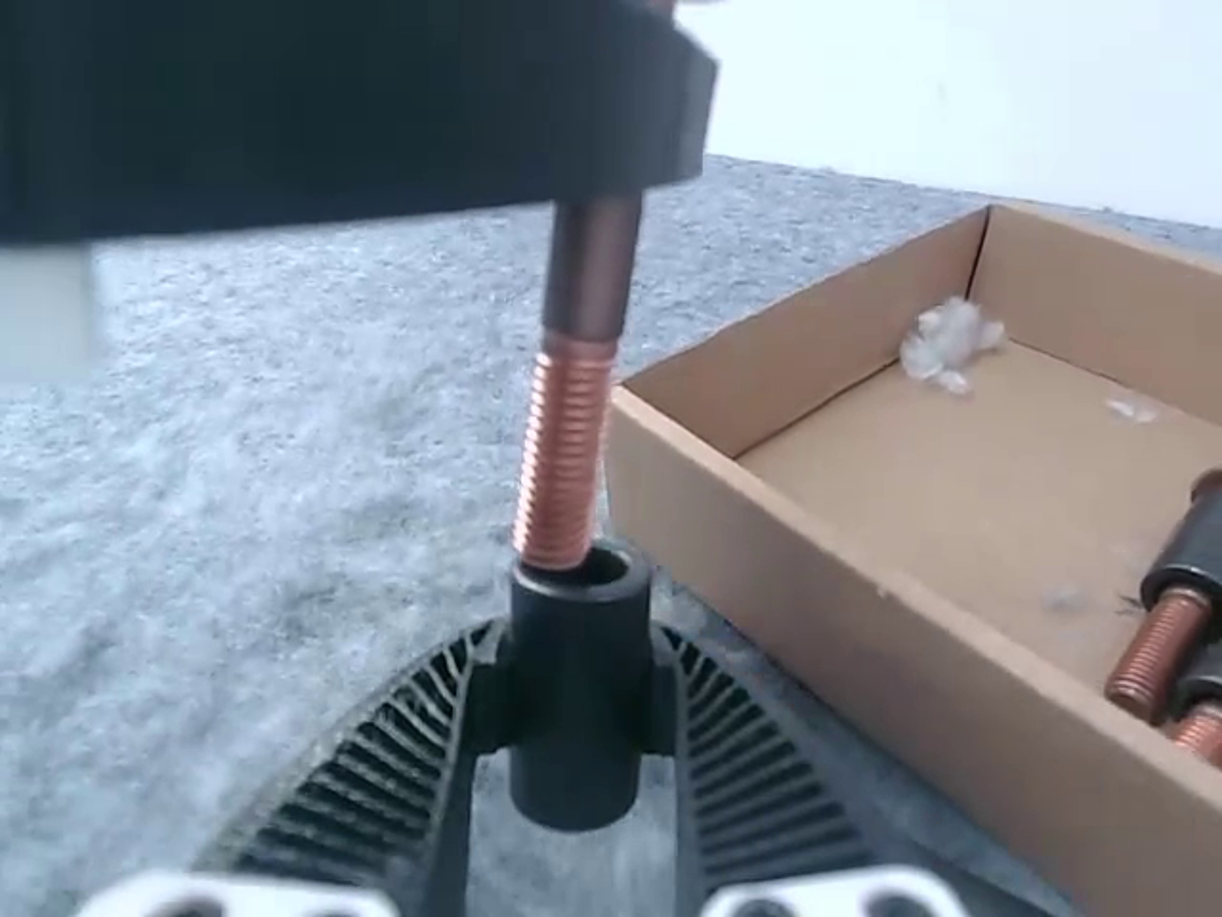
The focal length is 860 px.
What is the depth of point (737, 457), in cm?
22.3
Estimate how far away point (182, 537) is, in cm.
20.4
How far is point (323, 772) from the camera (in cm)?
8.9
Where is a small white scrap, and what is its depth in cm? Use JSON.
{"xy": [951, 333], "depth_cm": 24.8}
